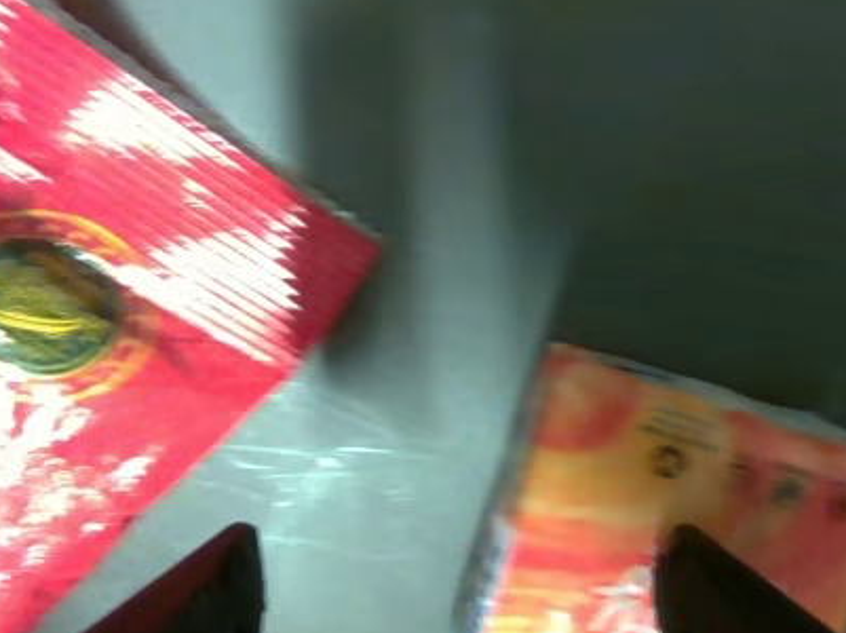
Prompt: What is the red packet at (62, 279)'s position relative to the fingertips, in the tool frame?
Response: It's 5.5 cm left, 3.5 cm up and 1.8 cm forward.

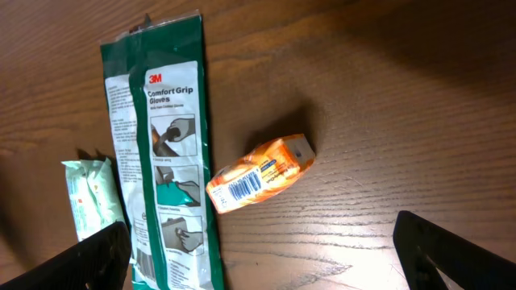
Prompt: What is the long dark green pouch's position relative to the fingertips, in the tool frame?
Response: It's 10.0 cm left, 4.3 cm up and 19.2 cm forward.

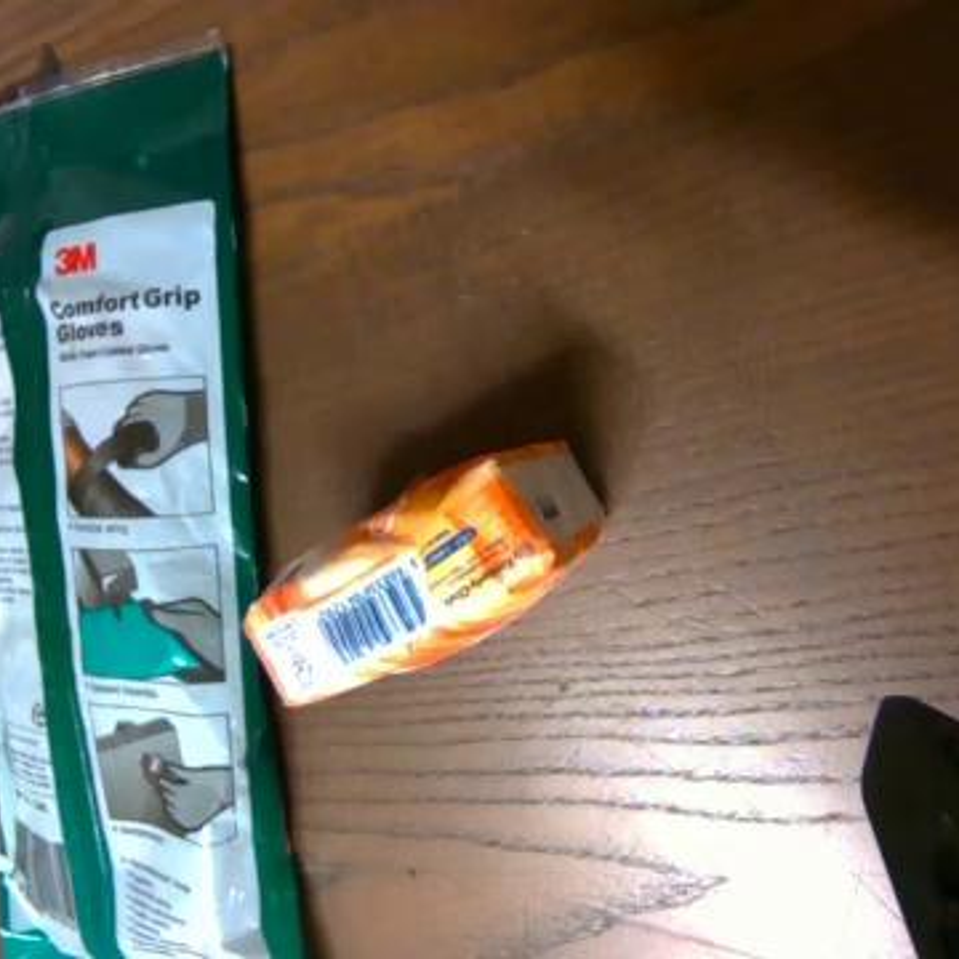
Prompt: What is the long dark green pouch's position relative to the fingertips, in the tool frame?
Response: It's 10.0 cm left, 4.4 cm up and 19.3 cm forward.

